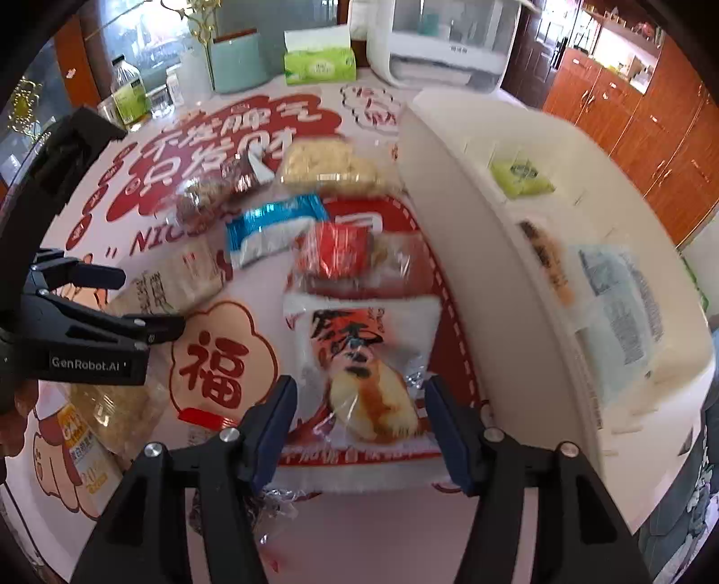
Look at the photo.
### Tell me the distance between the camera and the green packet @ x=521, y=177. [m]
The depth is 0.230 metres.

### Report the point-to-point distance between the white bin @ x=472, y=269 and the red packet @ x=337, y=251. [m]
I get 0.079 metres.

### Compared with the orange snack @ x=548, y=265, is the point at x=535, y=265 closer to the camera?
yes

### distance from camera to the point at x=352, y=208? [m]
I'd say 0.217 metres.

